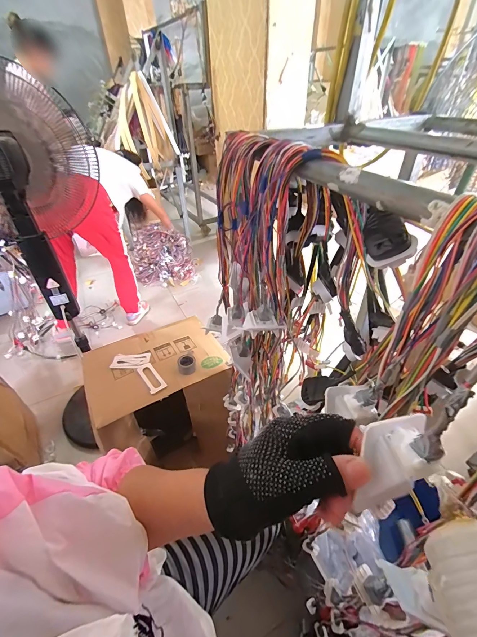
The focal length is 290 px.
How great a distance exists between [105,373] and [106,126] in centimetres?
237.9

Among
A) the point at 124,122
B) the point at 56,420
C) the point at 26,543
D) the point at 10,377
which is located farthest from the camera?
the point at 124,122

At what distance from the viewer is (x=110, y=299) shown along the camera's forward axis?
202.4cm

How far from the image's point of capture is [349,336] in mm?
390

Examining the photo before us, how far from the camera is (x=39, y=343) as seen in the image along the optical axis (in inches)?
66.12

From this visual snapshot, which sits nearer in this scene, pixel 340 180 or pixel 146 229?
pixel 340 180

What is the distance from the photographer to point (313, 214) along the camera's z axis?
0.372m

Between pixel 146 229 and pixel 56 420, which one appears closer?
pixel 56 420

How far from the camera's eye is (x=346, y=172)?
263mm

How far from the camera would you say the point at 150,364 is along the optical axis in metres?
0.800

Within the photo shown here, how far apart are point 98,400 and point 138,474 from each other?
486 mm

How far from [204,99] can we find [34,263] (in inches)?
79.44

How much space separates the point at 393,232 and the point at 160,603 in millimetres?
436

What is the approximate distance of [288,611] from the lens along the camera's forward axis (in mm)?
818

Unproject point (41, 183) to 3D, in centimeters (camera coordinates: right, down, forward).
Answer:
(-59.9, -41.1, 87.8)

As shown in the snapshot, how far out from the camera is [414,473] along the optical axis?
182 mm

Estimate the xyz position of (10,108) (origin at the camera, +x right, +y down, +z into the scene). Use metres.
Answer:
(-0.616, -0.566, 0.781)

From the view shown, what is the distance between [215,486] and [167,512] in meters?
0.074

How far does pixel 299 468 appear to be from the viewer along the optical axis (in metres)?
0.204

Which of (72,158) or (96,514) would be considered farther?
(72,158)

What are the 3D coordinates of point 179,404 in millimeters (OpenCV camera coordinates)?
(-206, 300, 1013)

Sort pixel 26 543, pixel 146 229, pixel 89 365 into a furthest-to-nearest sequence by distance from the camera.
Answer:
1. pixel 146 229
2. pixel 89 365
3. pixel 26 543

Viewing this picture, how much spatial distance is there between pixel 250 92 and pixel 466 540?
7.327 feet
